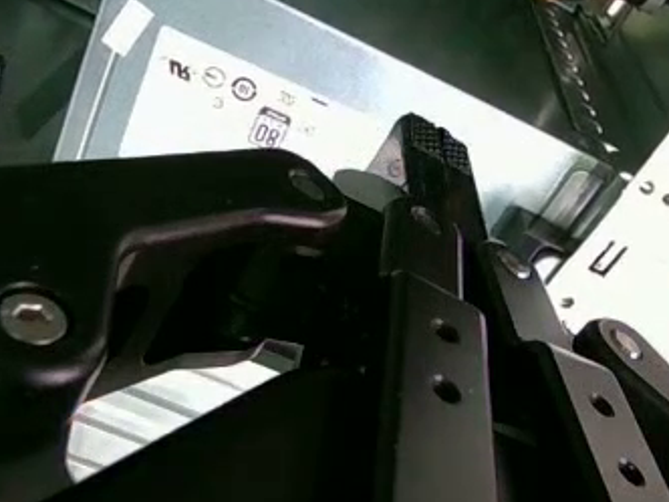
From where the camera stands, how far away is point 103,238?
0.086 metres

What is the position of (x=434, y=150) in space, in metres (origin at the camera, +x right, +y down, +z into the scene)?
(0.019, -0.019, 0.151)

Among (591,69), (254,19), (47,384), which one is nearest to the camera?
(47,384)

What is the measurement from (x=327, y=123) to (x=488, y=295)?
0.105m

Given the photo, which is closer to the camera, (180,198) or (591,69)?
(180,198)

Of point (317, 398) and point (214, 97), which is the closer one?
point (317, 398)

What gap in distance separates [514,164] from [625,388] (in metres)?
0.113

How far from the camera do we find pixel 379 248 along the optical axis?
0.119 m

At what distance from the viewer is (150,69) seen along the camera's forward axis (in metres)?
0.208

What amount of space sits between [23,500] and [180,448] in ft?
0.046

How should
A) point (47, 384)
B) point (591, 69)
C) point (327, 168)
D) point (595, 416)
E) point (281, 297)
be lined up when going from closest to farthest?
point (47, 384)
point (595, 416)
point (281, 297)
point (327, 168)
point (591, 69)

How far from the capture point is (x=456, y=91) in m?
0.203

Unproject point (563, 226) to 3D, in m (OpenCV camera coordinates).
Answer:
(0.064, -0.007, 0.219)

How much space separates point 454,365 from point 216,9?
0.451ft

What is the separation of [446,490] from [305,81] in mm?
151

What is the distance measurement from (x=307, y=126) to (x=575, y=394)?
0.443 feet

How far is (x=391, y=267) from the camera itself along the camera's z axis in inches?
4.27

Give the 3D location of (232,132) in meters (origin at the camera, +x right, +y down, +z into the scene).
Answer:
(-0.027, -0.032, 0.216)

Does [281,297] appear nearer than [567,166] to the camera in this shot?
Yes

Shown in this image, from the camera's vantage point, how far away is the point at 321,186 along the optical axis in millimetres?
118

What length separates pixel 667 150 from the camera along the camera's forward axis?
18.9cm

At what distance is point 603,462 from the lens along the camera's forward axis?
82 mm

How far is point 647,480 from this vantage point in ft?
0.271
